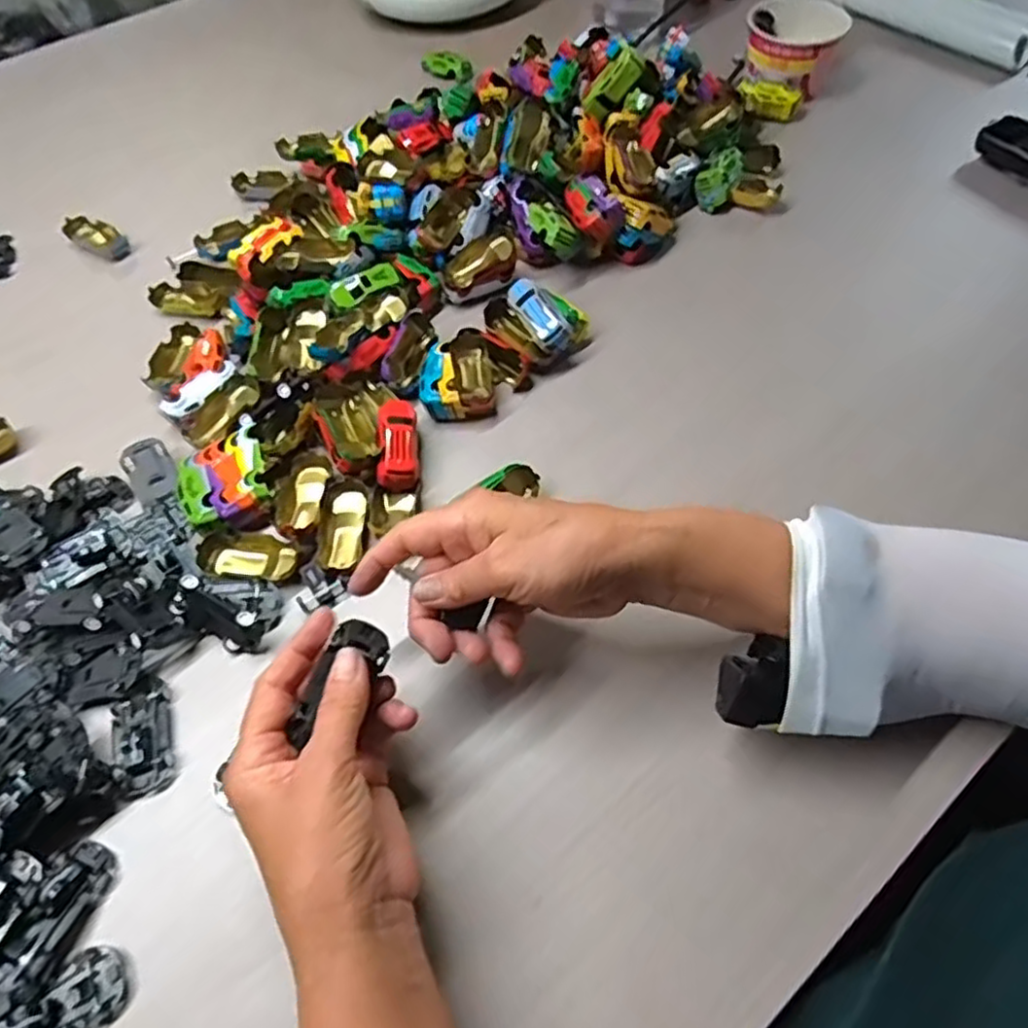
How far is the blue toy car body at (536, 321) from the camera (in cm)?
51.9
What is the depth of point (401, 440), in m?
0.465
